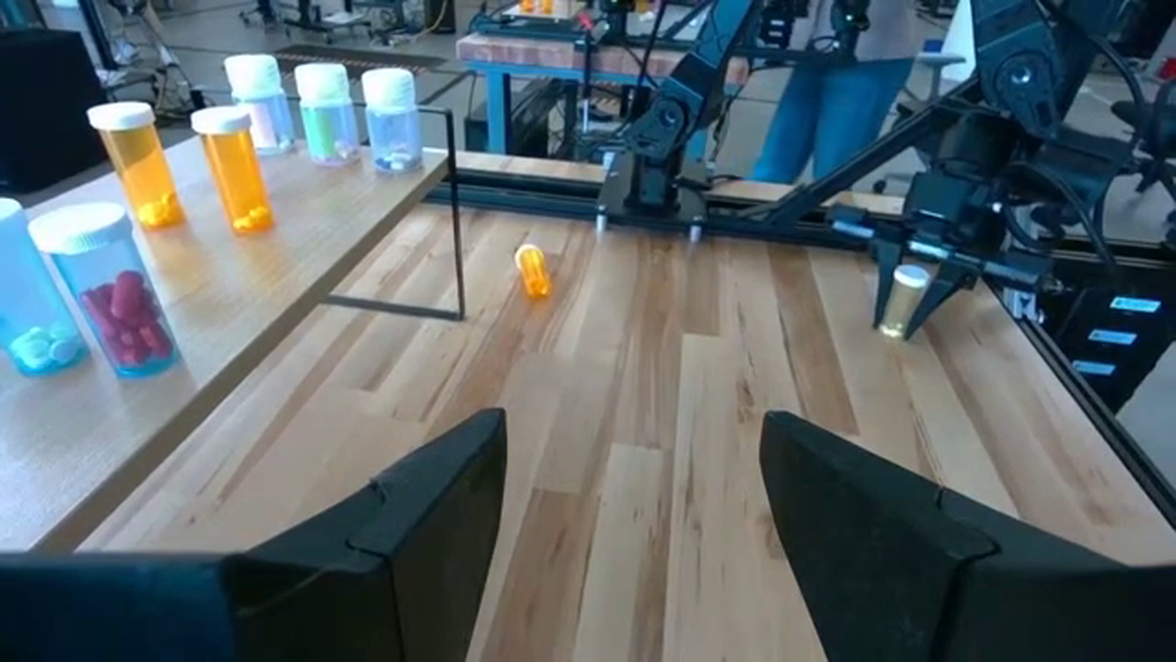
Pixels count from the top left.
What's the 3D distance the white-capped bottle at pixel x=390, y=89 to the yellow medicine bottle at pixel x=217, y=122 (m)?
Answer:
About 0.122 meters
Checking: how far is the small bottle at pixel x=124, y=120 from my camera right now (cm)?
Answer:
About 30.0 centimeters
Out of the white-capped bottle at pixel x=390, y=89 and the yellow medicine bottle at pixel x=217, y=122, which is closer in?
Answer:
The yellow medicine bottle
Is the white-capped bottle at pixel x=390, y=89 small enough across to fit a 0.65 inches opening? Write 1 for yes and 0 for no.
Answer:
0
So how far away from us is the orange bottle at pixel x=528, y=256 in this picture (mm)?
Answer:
About 584 millimeters
